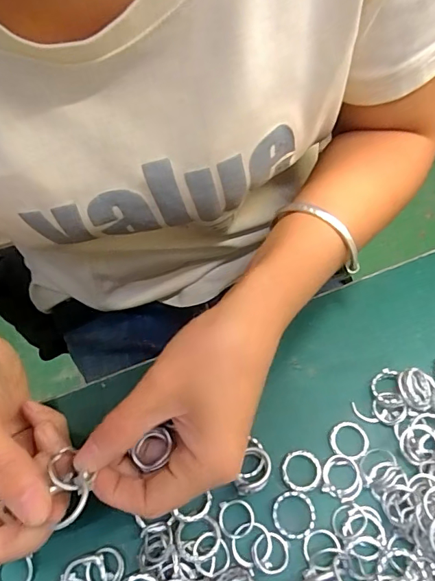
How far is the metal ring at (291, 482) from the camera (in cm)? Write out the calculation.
Opposite edges: (301, 450), (301, 492)
Physical span ≈ 2.4 cm
Span in pixels = 492 - 450 = 42 px
Focal length ≈ 450 px
Depth = focal length · physical span / span in pixels = 450 · 2.4 / 42 = 25.7 cm
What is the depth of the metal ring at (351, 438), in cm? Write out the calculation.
Opposite edges: (329, 441), (369, 441)
Physical span ≈ 2.4 cm
Span in pixels = 369 - 329 = 40 px
Depth = focal length · physical span / span in pixels = 450 · 2.4 / 40 = 27.0 cm
